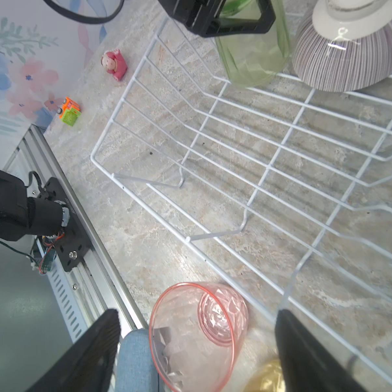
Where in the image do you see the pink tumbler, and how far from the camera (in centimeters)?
(198, 332), 27.4 centimeters

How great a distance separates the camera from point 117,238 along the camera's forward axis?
0.367 meters

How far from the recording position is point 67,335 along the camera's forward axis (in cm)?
37.0

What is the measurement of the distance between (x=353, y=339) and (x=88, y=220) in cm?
41.6

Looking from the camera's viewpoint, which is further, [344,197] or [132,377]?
[132,377]

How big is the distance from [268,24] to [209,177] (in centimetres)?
17.3

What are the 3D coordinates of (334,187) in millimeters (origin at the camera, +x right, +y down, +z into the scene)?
(150, -9, 239)

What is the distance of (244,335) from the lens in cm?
24.5

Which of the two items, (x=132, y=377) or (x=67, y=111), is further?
(x=67, y=111)

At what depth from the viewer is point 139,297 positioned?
0.324 metres

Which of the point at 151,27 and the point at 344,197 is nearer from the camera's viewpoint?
the point at 344,197

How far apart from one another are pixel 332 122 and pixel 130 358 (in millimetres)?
359

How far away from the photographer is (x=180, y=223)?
0.319 meters

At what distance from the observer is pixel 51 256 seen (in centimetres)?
42.6

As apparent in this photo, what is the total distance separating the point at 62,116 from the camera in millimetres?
477

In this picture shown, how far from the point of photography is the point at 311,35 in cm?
21.7

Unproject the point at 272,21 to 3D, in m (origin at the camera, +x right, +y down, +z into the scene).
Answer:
(0.075, -0.161, 0.216)

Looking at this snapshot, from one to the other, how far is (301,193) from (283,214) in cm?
3.1
